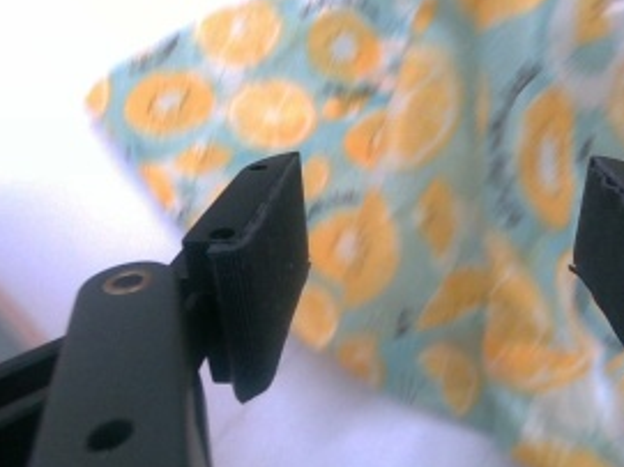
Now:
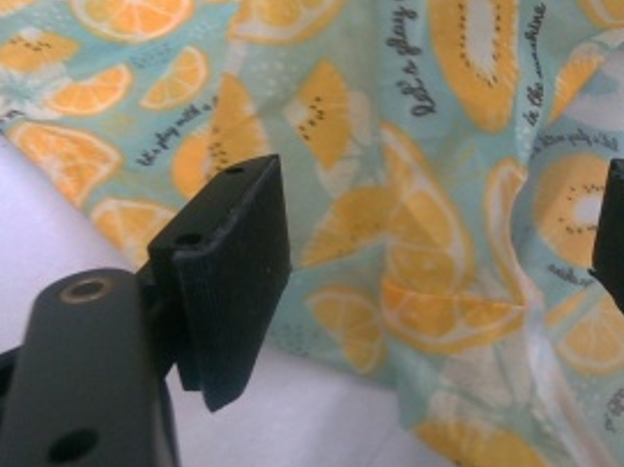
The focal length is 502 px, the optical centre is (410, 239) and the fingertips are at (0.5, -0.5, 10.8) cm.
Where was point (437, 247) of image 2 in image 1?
[523, 315]
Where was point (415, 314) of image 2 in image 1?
[508, 364]
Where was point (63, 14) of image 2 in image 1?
[222, 132]
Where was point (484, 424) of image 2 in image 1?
[565, 443]
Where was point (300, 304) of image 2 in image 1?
[412, 361]
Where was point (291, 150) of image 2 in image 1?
[413, 243]
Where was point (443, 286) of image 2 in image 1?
[529, 343]
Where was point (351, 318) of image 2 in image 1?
[451, 370]
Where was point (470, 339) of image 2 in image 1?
[551, 380]
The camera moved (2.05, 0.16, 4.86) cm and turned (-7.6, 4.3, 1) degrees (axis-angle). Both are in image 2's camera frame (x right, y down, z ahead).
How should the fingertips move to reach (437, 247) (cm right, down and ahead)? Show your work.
In image 1: (523, 315)
Lens distortion: small
Corrected for the turn = (523, 315) rotated by (7.6, -4.3, -1) degrees = (484, 246)
Disparity in x = 484 - 437 = 47 px
Pixels from centre = 484 - 410 = 74 px
Depth = (focal length * move right - pixels from centre * move ahead) / disparity = (502 * 2.05 - 74 * 4.86) / 47 = (1029.1 - 359.64) / 47 = 669.46 / 47 = 14.2 cm
Right of the camera = (x - centre x) * depth / focal length = (437 - 410) * 14.2 / 502 = 0.8 cm
Down from the camera = (y - centre y) * depth / focal length = (247 - 239) * 14.2 / 502 = 0.2 cm
Offset = (right, down, depth) - fingertips = (0.8, 0.2, 14.2) - (0.5, -0.5, 10.8) = (0.3, 0.7, 3.4) cm
If I closed now, would that point be between the fingertips? no
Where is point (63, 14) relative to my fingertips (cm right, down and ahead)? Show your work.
In image 1: (222, 132)
Lens distortion: small
Corrected for the turn = (222, 132) rotated by (7.6, -4.3, -1) degrees = (167, 59)
Disparity in x = 167 - 63 = 104 px
Pixels from centre = 167 - 410 = -243 px
Depth = (focal length * move right - pixels from centre * move ahead) / disparity = (502 * 2.05 - (-243) * 4.86) / 104 = (1029.1 - (-1180.98)) / 104 = 2210.08 / 104 = 21.3 cm
Right of the camera ≈ -14.9 cm
Down from the camera ≈ -9.6 cm
Offset = (right, down, depth) - fingertips = (-14.9, -9.6, 21.3) - (0.5, -0.5, 10.8) = (-15.4, -9.1, 10.5) cm
If I closed now, would that point be between the fingertips? no
